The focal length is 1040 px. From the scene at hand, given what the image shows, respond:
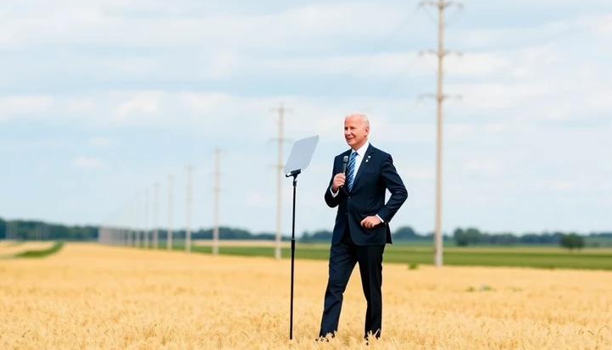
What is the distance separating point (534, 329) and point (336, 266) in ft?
12.2

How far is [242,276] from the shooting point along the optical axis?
125 feet

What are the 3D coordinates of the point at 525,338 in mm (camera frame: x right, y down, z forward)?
(2654, 1982, 12515)

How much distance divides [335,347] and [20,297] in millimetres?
13216

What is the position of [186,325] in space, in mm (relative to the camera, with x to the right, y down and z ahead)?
(-1636, 2075, 14361)

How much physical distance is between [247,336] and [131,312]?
529 centimetres

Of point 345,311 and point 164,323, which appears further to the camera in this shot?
point 345,311

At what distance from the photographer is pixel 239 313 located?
16666 mm

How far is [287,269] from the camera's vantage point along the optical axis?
48.1 metres

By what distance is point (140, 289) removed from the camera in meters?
27.1

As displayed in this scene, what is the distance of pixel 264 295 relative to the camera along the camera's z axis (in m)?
24.4

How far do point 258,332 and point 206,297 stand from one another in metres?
9.34

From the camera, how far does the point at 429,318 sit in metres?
16.4

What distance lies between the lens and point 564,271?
50.3 m

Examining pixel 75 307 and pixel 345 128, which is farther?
pixel 75 307

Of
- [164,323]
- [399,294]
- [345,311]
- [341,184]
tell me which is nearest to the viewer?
[341,184]

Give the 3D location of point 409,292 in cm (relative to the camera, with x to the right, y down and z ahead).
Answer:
(263, 298, 2622)

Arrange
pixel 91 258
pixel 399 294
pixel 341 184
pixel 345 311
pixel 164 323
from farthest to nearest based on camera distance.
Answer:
pixel 91 258 > pixel 399 294 > pixel 345 311 > pixel 164 323 > pixel 341 184

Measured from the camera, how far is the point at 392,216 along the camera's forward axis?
11.8 metres

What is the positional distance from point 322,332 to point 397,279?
24.6 metres

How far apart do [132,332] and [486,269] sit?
41.2 m

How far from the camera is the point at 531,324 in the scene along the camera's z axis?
51.2 feet

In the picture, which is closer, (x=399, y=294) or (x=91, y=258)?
(x=399, y=294)
